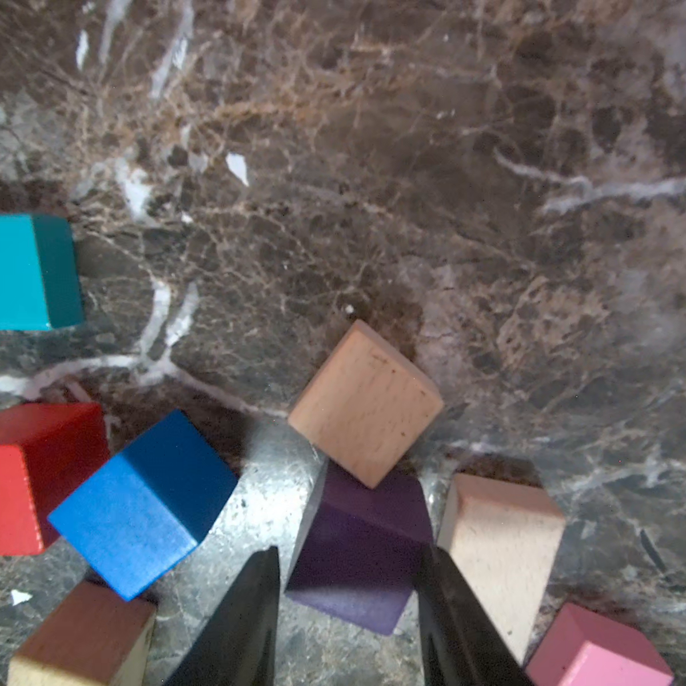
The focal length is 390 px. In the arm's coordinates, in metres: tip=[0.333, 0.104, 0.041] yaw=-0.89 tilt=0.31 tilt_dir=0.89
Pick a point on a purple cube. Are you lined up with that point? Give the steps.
Purple cube: at (364, 510)
Spot straight below the gripper: (345, 570)
Offset right in the image ≈ 0.004 m
Offset up in the image ≈ 0.012 m
Image right, in the arm's axes = (cos(yaw), sin(yaw)) = (cos(-0.89), sin(-0.89)) = (0.629, -0.777)
Image up, in the arm's axes = (-sin(yaw), cos(yaw)) = (0.777, 0.629)
Move = offset right × image right + offset up × image up = 0.004 × (0.629, -0.777) + 0.012 × (0.777, 0.629) = (0.012, 0.004) m
New position = tip + move = (0.333, 0.104) + (0.012, 0.004) = (0.345, 0.108) m
Length of the move = √(0.012² + 0.004²) = 0.013 m
Lined up (within 0.02 m)? 0.013 < 0.02, so yes
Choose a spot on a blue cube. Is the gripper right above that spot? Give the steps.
Blue cube: at (143, 505)
Spot straight below the gripper: (345, 570)
Offset right in the image ≈ -0.051 m
Offset up in the image ≈ 0.015 m
Image right, in the arm's axes = (cos(yaw), sin(yaw)) = (cos(-0.89), sin(-0.89)) = (0.629, -0.777)
Image up, in the arm's axes = (-sin(yaw), cos(yaw)) = (0.777, 0.629)
Move = offset right × image right + offset up × image up = -0.051 × (0.629, -0.777) + 0.015 × (0.777, 0.629) = (-0.020, 0.049) m
New position = tip + move = (0.333, 0.104) + (-0.020, 0.049) = (0.313, 0.153) m
Length of the move = √((-0.020)² + 0.049²) = 0.053 m
Lined up (within 0.02 m)? 0.053 ≥ 0.02, so no
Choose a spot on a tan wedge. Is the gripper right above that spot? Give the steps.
Tan wedge: at (500, 545)
Spot straight below the gripper: (345, 570)
Offset right in the image ≈ 0.042 m
Offset up in the image ≈ -0.002 m
Image right, in the arm's axes = (cos(yaw), sin(yaw)) = (cos(-0.89), sin(-0.89)) = (0.629, -0.777)
Image up, in the arm's axes = (-sin(yaw), cos(yaw)) = (0.777, 0.629)
Move = offset right × image right + offset up × image up = 0.042 × (0.629, -0.777) + (-0.002) × (0.777, 0.629) = (0.025, -0.034) m
New position = tip + move = (0.333, 0.104) + (0.025, -0.034) = (0.358, 0.070) m
Length of the move = √(0.025² + (-0.034)²) = 0.042 m
Lined up (within 0.02 m)? 0.042 ≥ 0.02, so no
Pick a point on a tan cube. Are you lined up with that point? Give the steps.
Tan cube: at (367, 404)
Spot straight below the gripper: (345, 570)
Offset right in the image ≈ 0.005 m
Offset up in the image ≈ 0.037 m
Image right, in the arm's axes = (cos(yaw), sin(yaw)) = (cos(-0.89), sin(-0.89)) = (0.629, -0.777)
Image up, in the arm's axes = (-sin(yaw), cos(yaw)) = (0.777, 0.629)
Move = offset right × image right + offset up × image up = 0.005 × (0.629, -0.777) + 0.037 × (0.777, 0.629) = (0.032, 0.019) m
New position = tip + move = (0.333, 0.104) + (0.032, 0.019) = (0.365, 0.123) m
Length of the move = √(0.032² + 0.019²) = 0.037 m
Lined up (within 0.02 m)? 0.037 ≥ 0.02, so no
